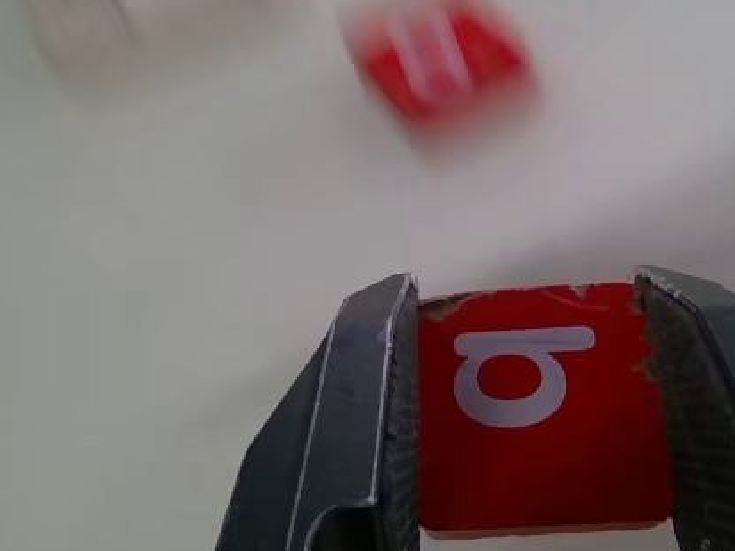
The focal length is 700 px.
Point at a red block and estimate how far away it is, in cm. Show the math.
Pixel: (541, 400)
Edge pixels: (537, 291), (548, 531)
Span in the image = √((548 − 537)² + (531 − 291)²) = 240 px
Physical span ≈ 3.2 cm
Depth = focal length × physical span ÷ span in the image = 700 × 3.2 ÷ 240 = 9.3 cm
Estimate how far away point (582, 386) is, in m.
0.09
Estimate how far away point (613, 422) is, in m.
0.09
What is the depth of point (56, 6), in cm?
18.6
